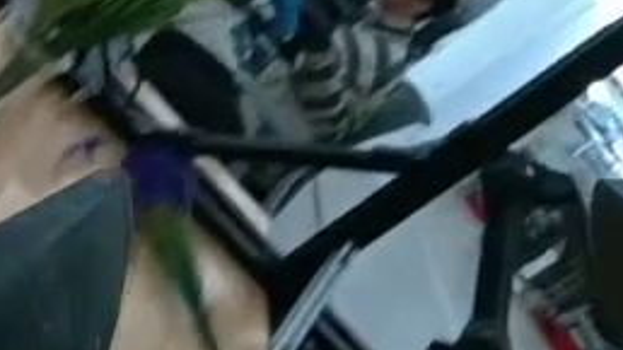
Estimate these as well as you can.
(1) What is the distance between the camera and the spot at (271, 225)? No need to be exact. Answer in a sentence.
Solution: It's roughly 1.01 m from the lens.
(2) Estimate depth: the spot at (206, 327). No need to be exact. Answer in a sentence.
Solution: The depth is 0.75 m.
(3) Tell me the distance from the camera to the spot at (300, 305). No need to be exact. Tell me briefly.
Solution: Looks like 0.91 m.
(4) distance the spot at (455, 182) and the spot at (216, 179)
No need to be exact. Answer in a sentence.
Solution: I get 0.29 m.
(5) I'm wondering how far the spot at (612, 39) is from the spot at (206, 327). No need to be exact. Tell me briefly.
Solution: About 0.50 m.
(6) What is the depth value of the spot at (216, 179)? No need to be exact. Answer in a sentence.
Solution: I'd estimate 0.97 m.
